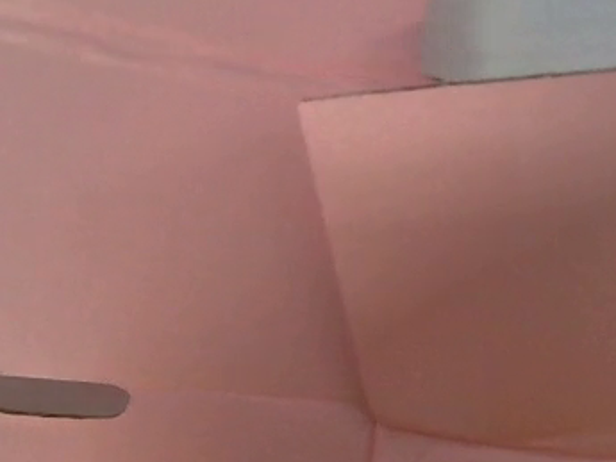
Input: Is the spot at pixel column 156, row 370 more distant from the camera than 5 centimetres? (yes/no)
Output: Yes
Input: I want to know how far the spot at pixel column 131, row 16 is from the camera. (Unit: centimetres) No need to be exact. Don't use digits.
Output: Ten centimetres
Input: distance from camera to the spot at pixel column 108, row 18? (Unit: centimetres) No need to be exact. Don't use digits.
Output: Ten centimetres
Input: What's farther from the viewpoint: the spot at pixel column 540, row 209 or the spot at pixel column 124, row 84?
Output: The spot at pixel column 124, row 84
